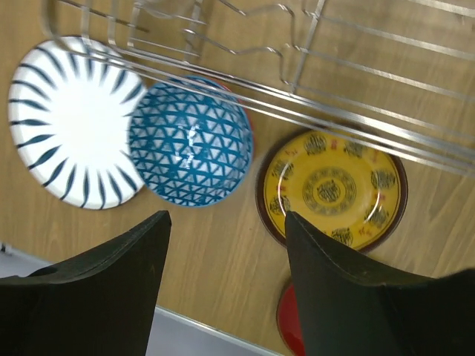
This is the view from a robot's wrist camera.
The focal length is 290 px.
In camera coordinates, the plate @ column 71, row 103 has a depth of 13.7 in.
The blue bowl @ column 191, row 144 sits 7.0 in from the gripper's fingertips.
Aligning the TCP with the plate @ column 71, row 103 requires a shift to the left.
